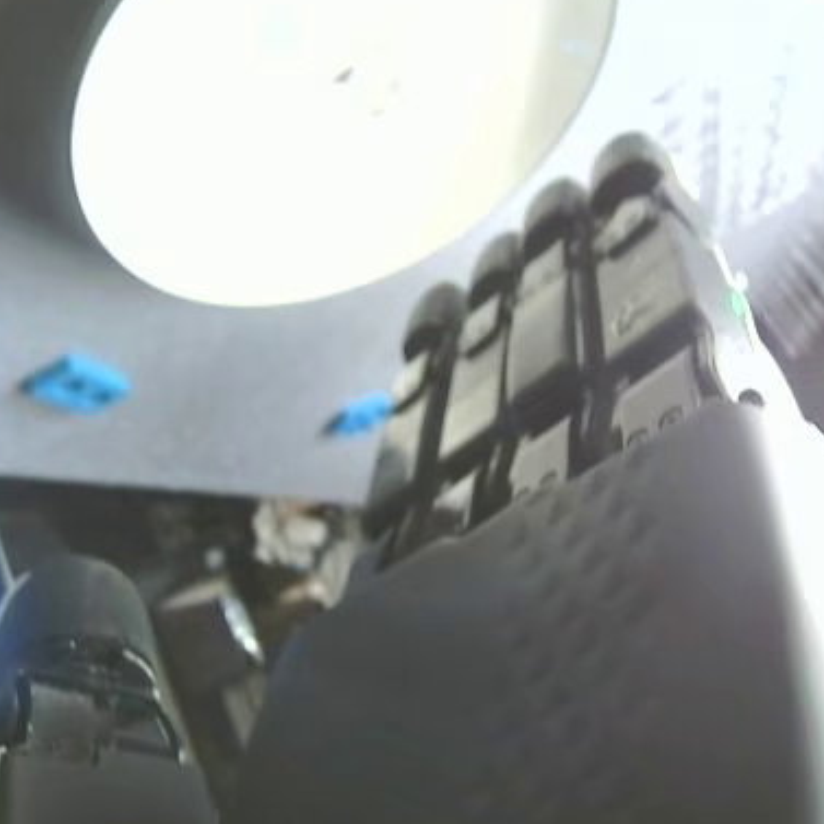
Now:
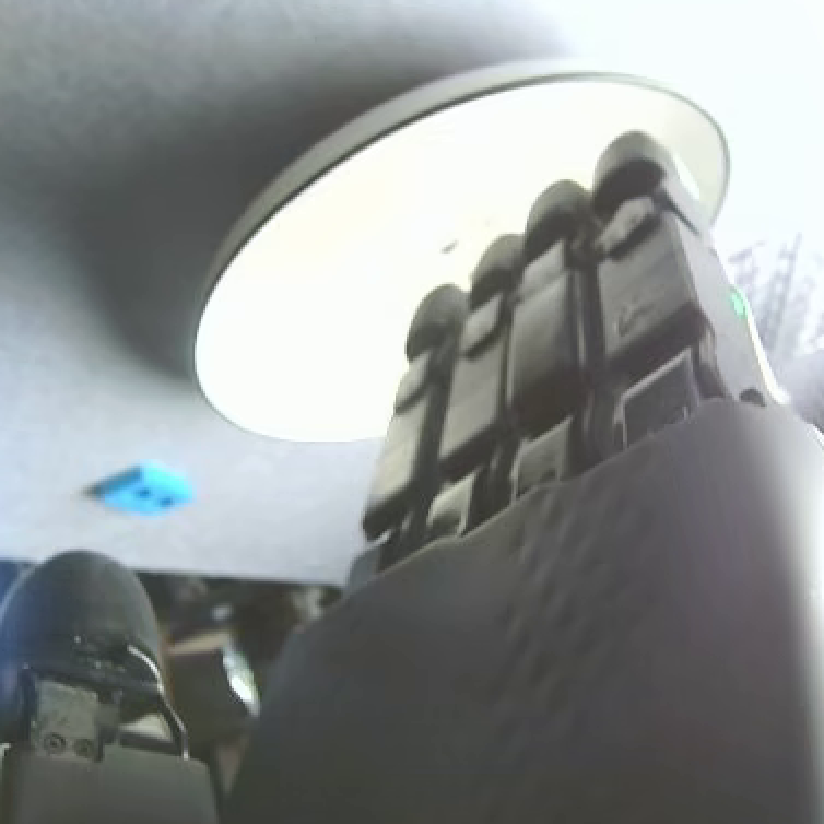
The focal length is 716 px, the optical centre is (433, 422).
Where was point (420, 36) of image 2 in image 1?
out of view
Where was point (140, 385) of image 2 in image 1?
[46, 257]
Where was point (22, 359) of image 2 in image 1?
out of view
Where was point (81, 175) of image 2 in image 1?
out of view
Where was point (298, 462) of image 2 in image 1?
[237, 352]
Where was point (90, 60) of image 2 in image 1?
out of view
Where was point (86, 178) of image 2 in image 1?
out of view
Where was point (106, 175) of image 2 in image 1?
out of view
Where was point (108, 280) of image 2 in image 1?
out of view
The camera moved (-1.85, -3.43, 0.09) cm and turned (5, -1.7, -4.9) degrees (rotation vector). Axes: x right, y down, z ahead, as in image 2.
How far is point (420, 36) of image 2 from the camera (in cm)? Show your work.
Same point in image 1: out of view, so can't triangulate
Depth by eye: about 17.4 cm
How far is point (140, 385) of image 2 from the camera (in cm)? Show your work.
Same point in image 1: (46, 257)
Lens distortion: small
Corrected for the turn = (46, 257) rotated by (-5, 1.7, 4.9) degrees = (92, 293)
Disparity in y = 293 - 385 = -92 px
Pixels from centre = 293 - 422 = -129 px
Depth = (focal length * move down - pixels from centre * move ahead) / disparity = (716 * (-3.43) - (-129) * 0.09) / (-92) = (-2455.88 - (-11.61)) / (-92) = -2444.27 / (-92) = 26.6 cm
